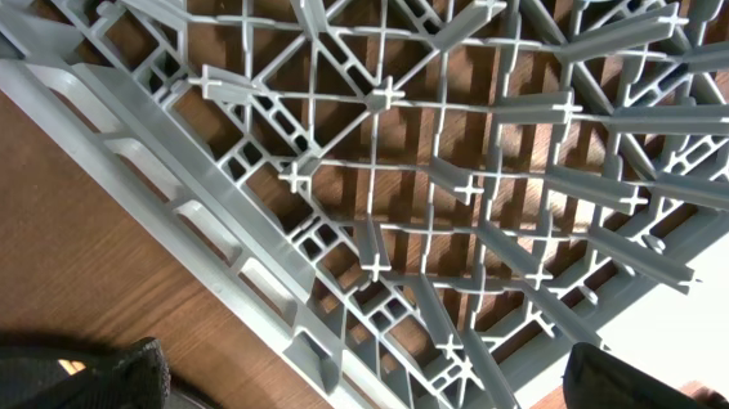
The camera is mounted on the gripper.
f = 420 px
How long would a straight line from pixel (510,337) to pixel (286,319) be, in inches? 6.5 inches.
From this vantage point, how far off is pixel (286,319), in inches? 8.0 inches.
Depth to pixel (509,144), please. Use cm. 27.2 centimetres.
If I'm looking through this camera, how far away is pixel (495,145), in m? 0.258 metres.
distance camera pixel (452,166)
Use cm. 22.2 centimetres.
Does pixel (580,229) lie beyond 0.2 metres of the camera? Yes.
